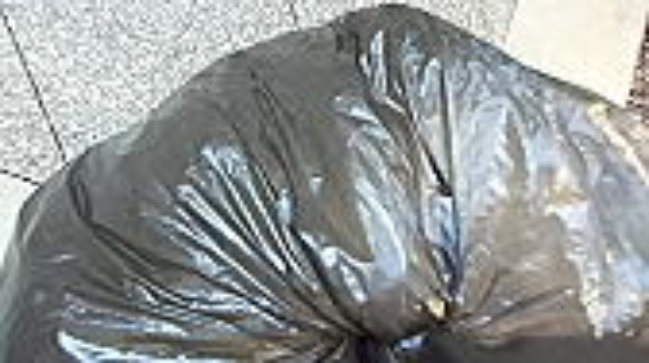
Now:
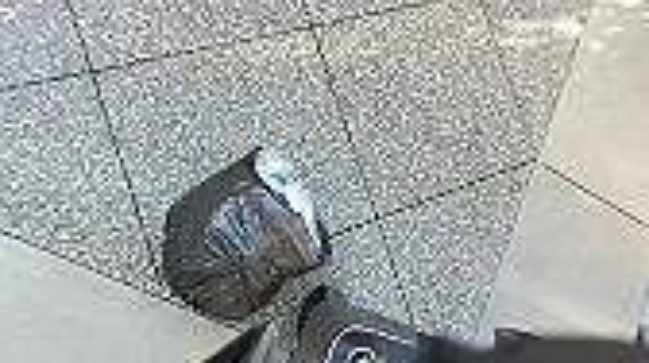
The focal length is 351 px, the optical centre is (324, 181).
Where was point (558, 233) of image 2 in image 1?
hidden
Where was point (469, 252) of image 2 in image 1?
hidden
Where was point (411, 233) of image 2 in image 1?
hidden
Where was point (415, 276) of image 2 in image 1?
hidden
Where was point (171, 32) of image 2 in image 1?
out of view
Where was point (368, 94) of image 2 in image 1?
out of view
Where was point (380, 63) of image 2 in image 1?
out of view
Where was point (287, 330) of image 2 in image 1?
hidden
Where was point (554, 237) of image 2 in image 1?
hidden
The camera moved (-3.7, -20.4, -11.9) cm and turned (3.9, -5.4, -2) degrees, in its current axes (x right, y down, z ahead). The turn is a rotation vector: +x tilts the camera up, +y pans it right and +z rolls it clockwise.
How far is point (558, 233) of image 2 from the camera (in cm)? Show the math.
In image 1: hidden, so can't triangulate
Estimated depth ≈ 110.7 cm
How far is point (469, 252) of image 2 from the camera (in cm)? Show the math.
In image 1: hidden, so can't triangulate
Estimated depth ≈ 100.8 cm
